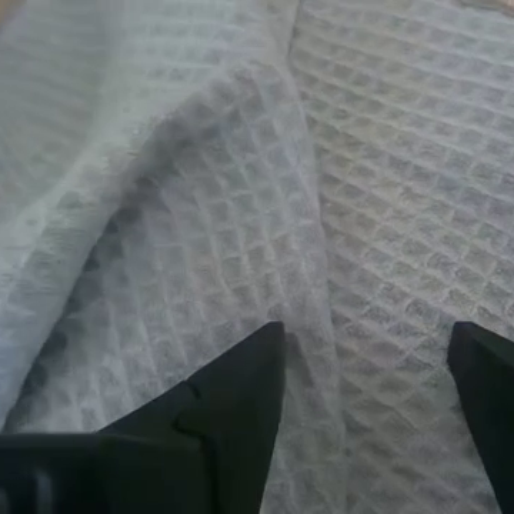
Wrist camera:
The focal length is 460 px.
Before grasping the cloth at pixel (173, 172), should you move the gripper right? no
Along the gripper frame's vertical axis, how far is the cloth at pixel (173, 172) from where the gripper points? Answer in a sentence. It's 0.034 m up.
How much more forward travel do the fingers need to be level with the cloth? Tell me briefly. 0.031 m along the approach axis.
